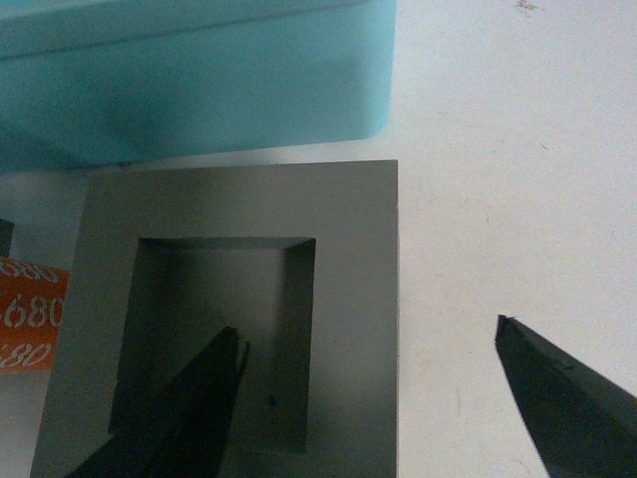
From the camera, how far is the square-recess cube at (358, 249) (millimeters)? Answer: Somewhere near 99 mm.
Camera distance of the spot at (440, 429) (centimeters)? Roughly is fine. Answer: 16 cm from the camera.
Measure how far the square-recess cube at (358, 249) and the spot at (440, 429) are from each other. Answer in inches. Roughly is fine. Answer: roughly 4 in
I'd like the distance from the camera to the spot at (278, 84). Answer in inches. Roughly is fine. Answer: Roughly 5 in from the viewpoint.
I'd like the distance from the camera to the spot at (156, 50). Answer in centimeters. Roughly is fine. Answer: Somewhere near 12 cm.
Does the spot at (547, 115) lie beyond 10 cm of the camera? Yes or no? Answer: Yes.
